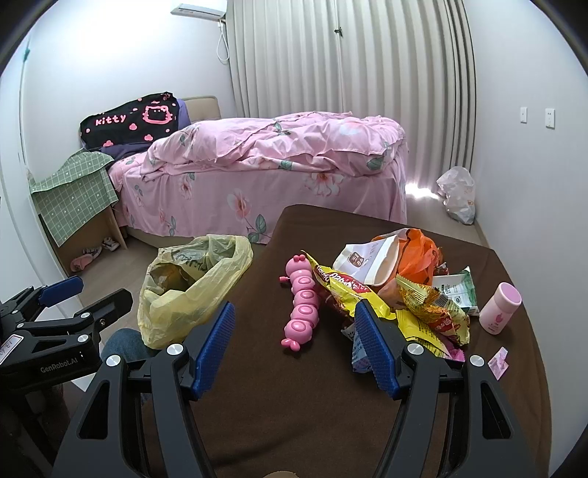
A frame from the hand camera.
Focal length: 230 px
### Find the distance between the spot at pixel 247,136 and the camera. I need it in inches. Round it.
Roughly 28 in.

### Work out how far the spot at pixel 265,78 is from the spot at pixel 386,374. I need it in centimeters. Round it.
Just about 286 cm.

